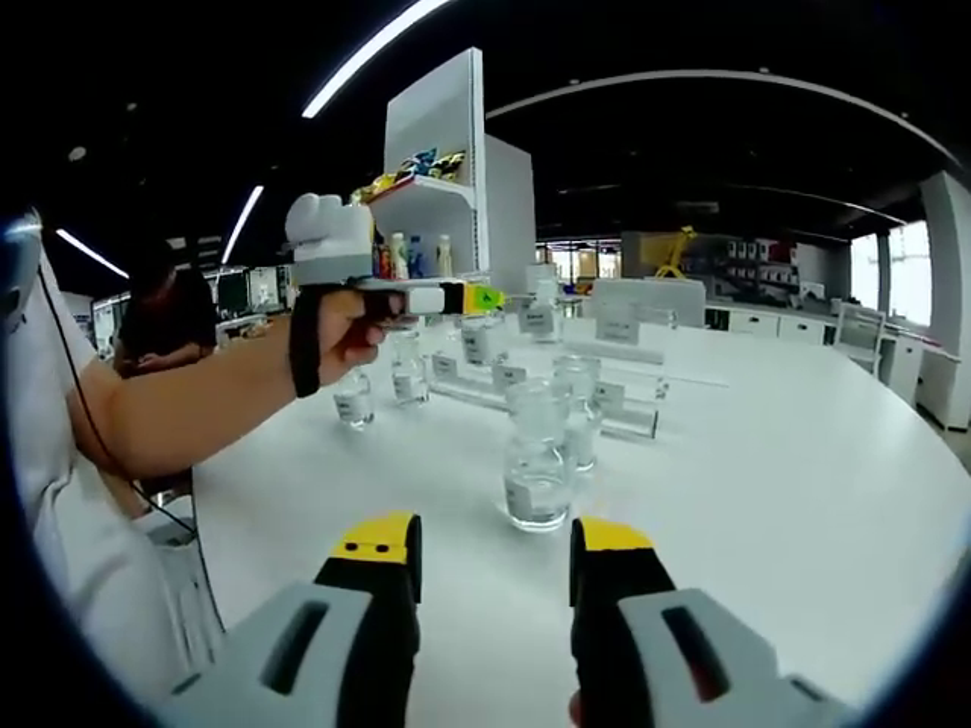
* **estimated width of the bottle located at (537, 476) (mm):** 36
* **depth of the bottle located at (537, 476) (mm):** 176
